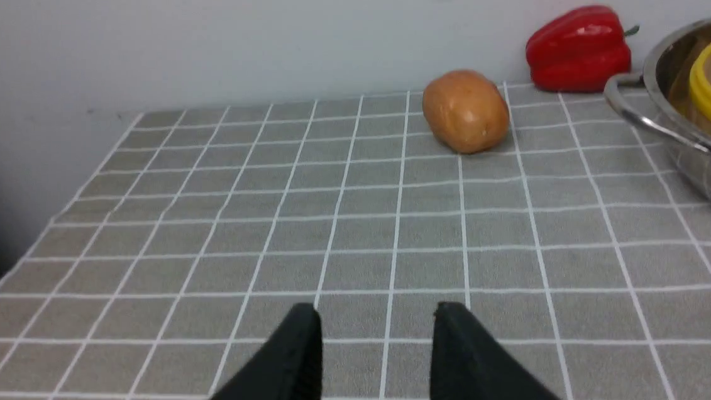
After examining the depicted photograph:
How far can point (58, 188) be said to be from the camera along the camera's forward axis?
68.8 cm

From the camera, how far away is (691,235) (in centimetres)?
35.0

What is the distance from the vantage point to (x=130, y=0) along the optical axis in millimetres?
542

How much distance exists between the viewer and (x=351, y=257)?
372 mm

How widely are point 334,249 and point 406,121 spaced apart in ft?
0.598

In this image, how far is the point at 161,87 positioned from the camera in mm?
597

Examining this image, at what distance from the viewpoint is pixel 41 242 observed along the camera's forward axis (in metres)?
0.428

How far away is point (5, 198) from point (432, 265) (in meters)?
0.589

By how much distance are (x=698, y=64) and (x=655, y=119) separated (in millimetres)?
65

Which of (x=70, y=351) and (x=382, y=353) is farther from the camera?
(x=70, y=351)

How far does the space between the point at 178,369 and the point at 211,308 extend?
0.046 meters

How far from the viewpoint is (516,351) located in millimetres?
295

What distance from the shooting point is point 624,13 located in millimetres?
521

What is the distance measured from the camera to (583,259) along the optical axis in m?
0.345

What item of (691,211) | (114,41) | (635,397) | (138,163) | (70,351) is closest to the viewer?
(635,397)

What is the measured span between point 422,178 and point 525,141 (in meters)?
0.097

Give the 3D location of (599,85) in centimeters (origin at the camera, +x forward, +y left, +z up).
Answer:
(50.3, -21.7, 10.2)

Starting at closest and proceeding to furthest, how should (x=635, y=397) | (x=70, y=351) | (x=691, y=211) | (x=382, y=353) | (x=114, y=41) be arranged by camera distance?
(x=635, y=397) < (x=382, y=353) < (x=70, y=351) < (x=691, y=211) < (x=114, y=41)

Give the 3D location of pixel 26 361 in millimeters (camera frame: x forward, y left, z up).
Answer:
(331, 189, -93)

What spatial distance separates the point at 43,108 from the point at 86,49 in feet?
0.315

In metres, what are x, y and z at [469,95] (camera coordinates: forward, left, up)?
(0.437, -0.088, 0.081)

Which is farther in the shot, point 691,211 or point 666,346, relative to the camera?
point 691,211

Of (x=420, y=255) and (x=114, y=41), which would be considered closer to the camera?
(x=420, y=255)
